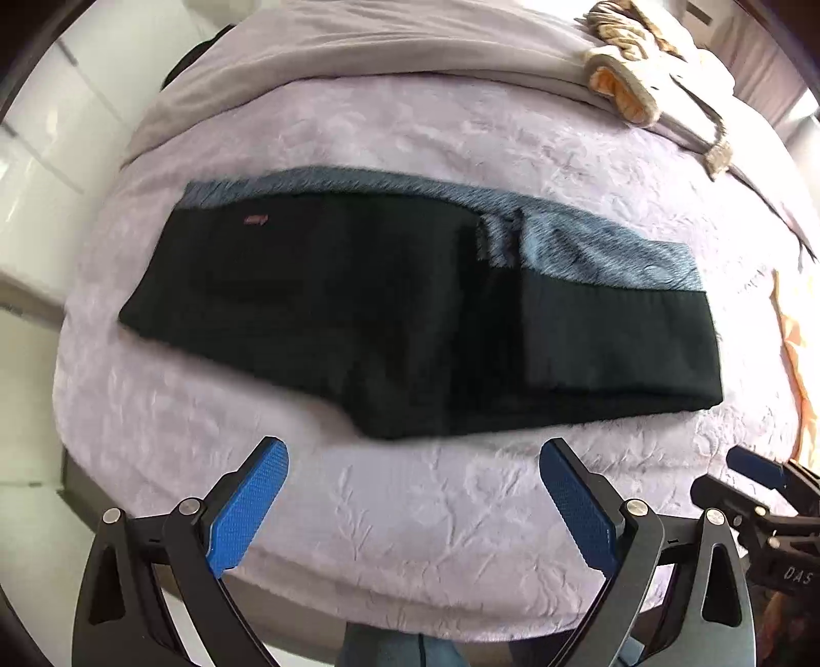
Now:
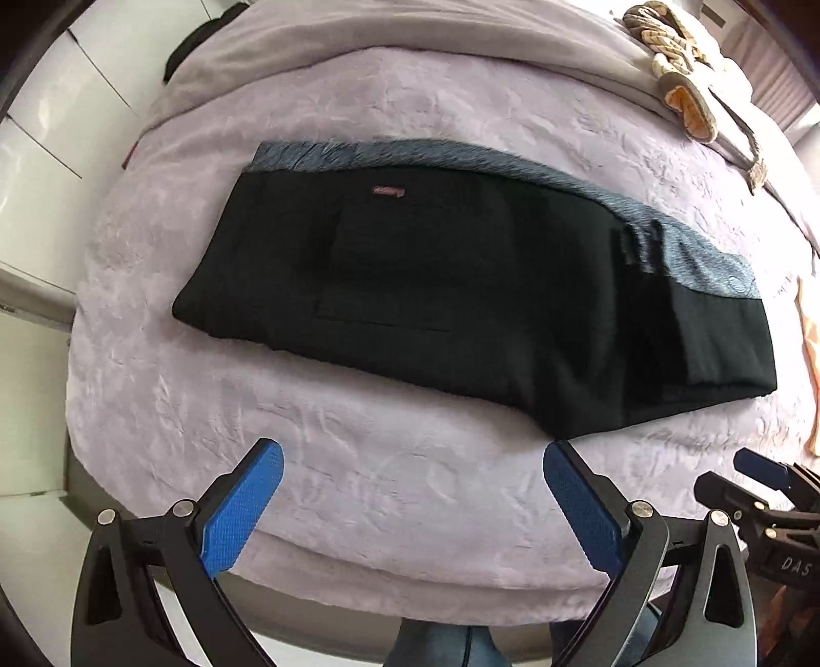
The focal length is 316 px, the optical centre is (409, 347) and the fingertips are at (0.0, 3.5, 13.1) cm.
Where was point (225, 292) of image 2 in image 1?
[149, 305]
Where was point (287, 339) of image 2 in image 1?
[183, 340]
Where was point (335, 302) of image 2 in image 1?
[214, 311]
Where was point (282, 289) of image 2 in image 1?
[182, 303]
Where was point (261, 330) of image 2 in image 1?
[170, 333]
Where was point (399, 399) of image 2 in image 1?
[246, 390]
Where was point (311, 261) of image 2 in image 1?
[203, 280]
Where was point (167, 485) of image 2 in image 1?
[112, 452]
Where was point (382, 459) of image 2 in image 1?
[233, 439]
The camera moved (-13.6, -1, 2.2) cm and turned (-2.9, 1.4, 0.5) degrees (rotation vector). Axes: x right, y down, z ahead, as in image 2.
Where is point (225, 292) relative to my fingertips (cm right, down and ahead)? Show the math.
In image 1: (149, 305)
Lens distortion: too large to triangulate
Estimated depth ≈ 21.1 cm
Right of the camera ≈ -14.2 cm
Down from the camera ≈ -4.2 cm
Offset = (right, down, depth) - fingertips = (-14.2, -4.2, 21.1) - (0.0, 3.5, 13.1) = (-14.2, -7.7, 8.0) cm
Would closing now pinch that exact spot? no
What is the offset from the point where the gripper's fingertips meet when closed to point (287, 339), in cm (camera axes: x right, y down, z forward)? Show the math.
In image 1: (183, 340)
Lens distortion: too large to triangulate
Estimated depth ≈ 20.7 cm
Right of the camera ≈ -8.4 cm
Down from the camera ≈ -0.5 cm
Offset = (right, down, depth) - fingertips = (-8.4, -0.5, 20.7) - (0.0, 3.5, 13.1) = (-8.4, -4.0, 7.6) cm
Would closing now pinch that exact spot? no
